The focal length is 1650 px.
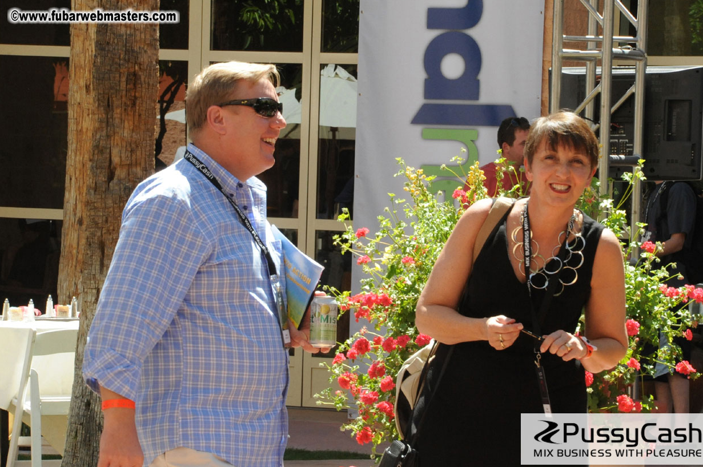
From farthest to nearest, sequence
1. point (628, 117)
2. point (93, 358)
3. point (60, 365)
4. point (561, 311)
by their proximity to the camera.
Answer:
point (628, 117) → point (60, 365) → point (561, 311) → point (93, 358)

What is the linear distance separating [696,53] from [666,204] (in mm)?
2234

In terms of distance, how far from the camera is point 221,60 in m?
15.0

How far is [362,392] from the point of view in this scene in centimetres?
814

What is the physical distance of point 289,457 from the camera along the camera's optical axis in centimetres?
1184

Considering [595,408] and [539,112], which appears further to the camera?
[539,112]

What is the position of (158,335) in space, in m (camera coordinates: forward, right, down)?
(3.84, -0.45, 0.24)

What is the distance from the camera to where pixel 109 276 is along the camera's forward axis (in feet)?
12.8

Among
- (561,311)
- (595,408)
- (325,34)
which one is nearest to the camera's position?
(561,311)

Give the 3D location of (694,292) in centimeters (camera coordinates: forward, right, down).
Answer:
(839, 175, 30)

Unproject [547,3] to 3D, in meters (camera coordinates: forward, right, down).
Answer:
(12.53, 1.50, -1.75)

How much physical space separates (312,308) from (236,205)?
2.39 feet

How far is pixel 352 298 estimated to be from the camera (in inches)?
336

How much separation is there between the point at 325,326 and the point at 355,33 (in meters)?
10.1

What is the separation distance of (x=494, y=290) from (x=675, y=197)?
312 inches

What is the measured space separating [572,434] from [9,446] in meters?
4.81

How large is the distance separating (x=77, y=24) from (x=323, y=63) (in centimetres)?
383

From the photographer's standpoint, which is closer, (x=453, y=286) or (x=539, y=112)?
(x=453, y=286)

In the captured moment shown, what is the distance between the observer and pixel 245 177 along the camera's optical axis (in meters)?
4.44

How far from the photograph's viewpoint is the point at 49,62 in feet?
50.3

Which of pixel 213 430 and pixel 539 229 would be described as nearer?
pixel 213 430

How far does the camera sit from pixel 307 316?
4.97 meters

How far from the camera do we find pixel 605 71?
1007cm
